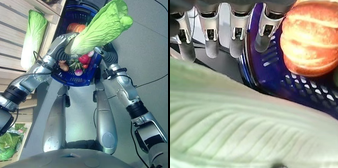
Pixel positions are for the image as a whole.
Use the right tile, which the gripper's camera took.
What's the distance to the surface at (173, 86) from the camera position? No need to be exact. About 4 in.
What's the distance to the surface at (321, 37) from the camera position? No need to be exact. About 14 in.
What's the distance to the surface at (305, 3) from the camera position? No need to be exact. About 14 in.
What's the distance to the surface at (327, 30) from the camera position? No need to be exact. About 14 in.
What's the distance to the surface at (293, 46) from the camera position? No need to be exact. About 15 in.
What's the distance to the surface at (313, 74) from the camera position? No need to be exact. About 16 in.
